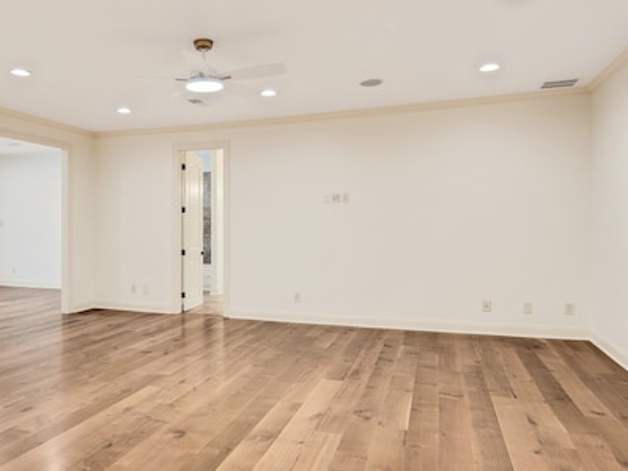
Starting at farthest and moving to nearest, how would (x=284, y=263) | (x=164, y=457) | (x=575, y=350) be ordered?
(x=284, y=263) > (x=575, y=350) > (x=164, y=457)

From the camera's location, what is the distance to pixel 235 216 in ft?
21.0

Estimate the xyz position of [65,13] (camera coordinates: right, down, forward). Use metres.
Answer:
(-1.65, -1.48, 2.90)

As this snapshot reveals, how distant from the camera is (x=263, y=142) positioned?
6298 millimetres

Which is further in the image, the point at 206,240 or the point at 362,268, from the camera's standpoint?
the point at 206,240

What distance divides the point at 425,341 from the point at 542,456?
2655mm

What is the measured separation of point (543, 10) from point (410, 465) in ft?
9.74

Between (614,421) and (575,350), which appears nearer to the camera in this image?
(614,421)

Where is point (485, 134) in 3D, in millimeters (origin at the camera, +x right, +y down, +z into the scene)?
(1925, -1168, 5757)

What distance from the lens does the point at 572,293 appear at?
18.6 feet

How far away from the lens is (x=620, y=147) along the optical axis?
15.4 ft

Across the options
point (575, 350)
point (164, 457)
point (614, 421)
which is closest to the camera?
point (164, 457)

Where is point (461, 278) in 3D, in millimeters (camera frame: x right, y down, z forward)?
(1676, 484, 5855)

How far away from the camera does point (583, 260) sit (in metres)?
5.62

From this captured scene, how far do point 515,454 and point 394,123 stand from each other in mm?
4066

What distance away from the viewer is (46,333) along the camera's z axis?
521 centimetres

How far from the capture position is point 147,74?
419 centimetres

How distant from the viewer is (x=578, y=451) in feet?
9.51

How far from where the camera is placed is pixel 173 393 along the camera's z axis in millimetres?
3495

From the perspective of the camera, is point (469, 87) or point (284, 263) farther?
point (284, 263)

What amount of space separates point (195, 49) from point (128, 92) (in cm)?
156

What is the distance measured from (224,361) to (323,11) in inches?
121

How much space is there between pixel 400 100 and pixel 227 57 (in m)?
2.42
